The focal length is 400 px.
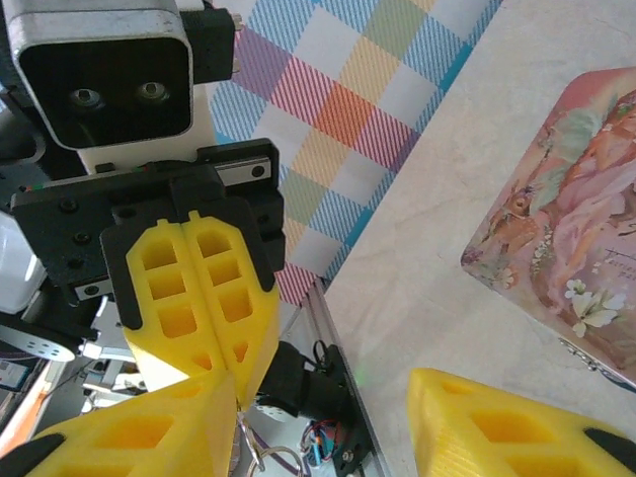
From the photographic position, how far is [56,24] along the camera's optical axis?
94 mm

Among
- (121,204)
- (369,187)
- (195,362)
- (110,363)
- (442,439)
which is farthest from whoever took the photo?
(110,363)

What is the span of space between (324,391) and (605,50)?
0.51m

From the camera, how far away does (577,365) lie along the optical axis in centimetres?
30.6

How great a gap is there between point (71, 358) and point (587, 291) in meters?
0.47

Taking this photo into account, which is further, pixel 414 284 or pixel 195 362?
pixel 414 284

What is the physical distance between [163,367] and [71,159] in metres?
0.17

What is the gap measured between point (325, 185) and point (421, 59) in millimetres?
287

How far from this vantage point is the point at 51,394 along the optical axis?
882 millimetres

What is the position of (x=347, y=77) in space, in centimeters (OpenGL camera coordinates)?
(5.3, 28.6, -70.7)

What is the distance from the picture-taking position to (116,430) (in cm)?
7.0

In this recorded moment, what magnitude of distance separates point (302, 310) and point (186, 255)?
2.380 ft

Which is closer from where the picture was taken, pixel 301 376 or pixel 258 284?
pixel 258 284

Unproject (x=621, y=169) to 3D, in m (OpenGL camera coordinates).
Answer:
(0.188, 0.043, -0.247)

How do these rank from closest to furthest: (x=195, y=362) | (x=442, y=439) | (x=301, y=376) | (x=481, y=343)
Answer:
(x=442, y=439) < (x=195, y=362) < (x=481, y=343) < (x=301, y=376)

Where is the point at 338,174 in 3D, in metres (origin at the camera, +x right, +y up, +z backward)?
(0.040, 0.123, -0.772)

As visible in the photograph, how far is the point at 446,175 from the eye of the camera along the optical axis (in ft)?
1.87

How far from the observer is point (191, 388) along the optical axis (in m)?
0.08

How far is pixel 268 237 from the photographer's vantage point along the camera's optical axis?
0.19 meters

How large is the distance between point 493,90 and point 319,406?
1.622ft

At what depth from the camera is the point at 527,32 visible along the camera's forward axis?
0.54 m

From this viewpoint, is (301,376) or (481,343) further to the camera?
(301,376)

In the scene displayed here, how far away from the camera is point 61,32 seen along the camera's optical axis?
9.4 centimetres
